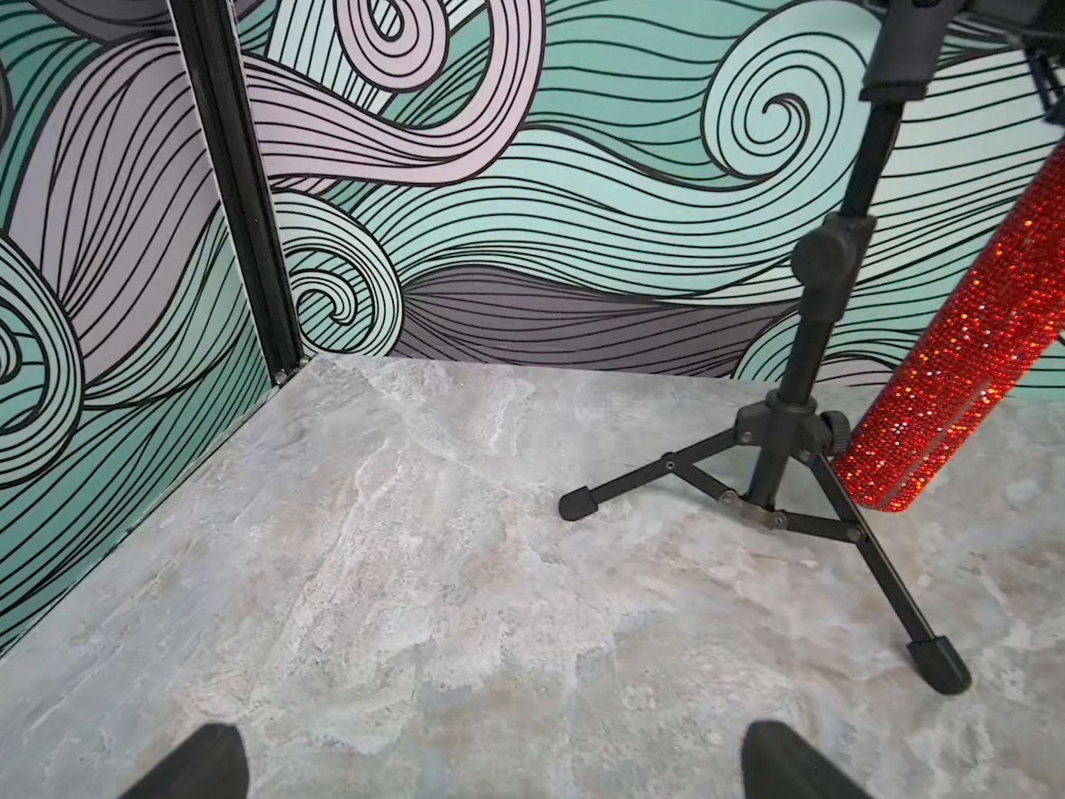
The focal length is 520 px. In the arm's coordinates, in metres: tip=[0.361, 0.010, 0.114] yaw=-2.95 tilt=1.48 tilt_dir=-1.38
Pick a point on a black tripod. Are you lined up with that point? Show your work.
Black tripod: pixel (777, 463)
Going straight down, the gripper lands: below the image
Gap right in the image ≈ 0.148 m
Gap up in the image ≈ 0.172 m
Image right, in the arm's axes = (cos(yaw), sin(yaw)) = (cos(-2.95), sin(-2.95)) = (-0.982, -0.190)
Image up, in the arm's axes = (-sin(yaw), cos(yaw)) = (0.190, -0.982)
Move = gap right * image right + gap up * image up = 0.148 * (-0.982, -0.190) + 0.172 * (0.190, -0.982) = (-0.113, -0.197) m
New position = tip + move = (0.361, 0.010) + (-0.113, -0.197) = (0.248, -0.187) m
Distance to move = sqrt((-0.113)^2 + (-0.197)^2) = 0.227 m
Lined up (within 0.02 m)? 0.227 >= 0.02, so no
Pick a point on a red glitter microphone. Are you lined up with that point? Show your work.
Red glitter microphone: pixel (1007, 303)
Going straight down, the gripper lands: below the image
Gap right in the image ≈ 0.198 m
Gap up in the image ≈ 0.141 m
Image right, in the arm's axes = (cos(yaw), sin(yaw)) = (cos(-2.95), sin(-2.95)) = (-0.982, -0.190)
Image up, in the arm's axes = (-sin(yaw), cos(yaw)) = (0.190, -0.982)
Move = gap right * image right + gap up * image up = 0.198 * (-0.982, -0.190) + 0.141 * (0.190, -0.982) = (-0.168, -0.176) m
New position = tip + move = (0.361, 0.010) + (-0.168, -0.176) = (0.193, -0.166) m
Distance to move = sqrt((-0.168)^2 + (-0.176)^2) = 0.243 m
Lined up (within 0.02 m)? 0.243 >= 0.02, so no
